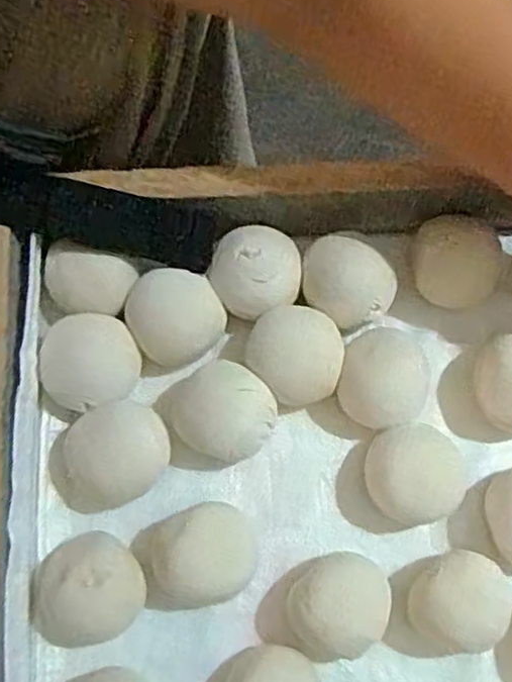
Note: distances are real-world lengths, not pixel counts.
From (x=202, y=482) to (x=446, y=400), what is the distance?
157 millimetres

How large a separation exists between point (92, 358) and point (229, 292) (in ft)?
0.28

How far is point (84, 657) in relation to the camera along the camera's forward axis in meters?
0.36

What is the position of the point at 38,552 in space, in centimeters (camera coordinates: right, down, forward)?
(-11.7, 11.6, 36.9)

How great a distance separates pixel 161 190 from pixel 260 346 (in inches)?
3.98

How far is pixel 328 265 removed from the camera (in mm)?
388

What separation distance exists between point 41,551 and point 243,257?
0.20 metres

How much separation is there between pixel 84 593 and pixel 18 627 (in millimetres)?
40

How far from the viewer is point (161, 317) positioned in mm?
395

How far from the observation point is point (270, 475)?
398 millimetres

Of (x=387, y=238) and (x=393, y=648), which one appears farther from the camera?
(x=387, y=238)

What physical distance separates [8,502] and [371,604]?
0.627ft

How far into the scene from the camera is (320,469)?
397mm

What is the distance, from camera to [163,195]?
15.14 inches

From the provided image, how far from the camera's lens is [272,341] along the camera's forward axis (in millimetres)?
385

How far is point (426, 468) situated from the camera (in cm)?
35.5

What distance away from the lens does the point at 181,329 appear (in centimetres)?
39.4

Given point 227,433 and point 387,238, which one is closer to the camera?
point 227,433

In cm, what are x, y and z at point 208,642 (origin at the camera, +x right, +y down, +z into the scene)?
(-2.6, 16.8, 36.8)

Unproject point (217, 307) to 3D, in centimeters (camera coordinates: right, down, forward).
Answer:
(-2.1, -1.8, 39.2)
